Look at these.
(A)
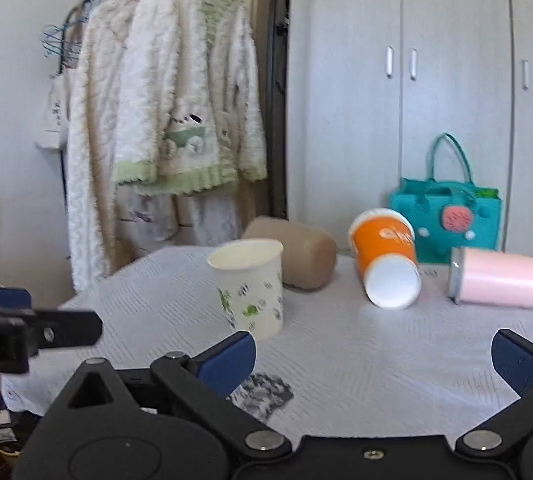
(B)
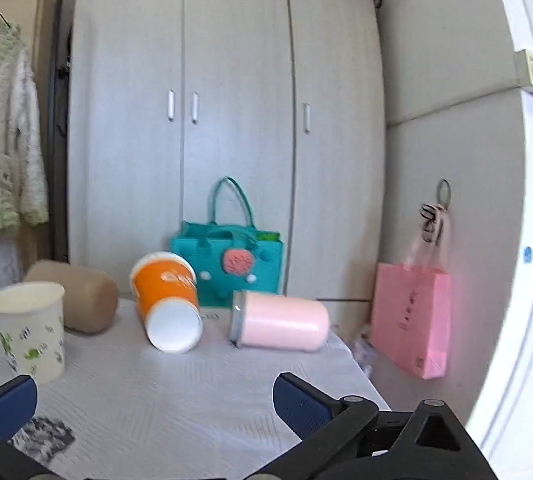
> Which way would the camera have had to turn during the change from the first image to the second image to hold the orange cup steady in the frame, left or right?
Left
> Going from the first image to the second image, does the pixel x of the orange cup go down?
Yes
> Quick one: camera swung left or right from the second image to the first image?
Left
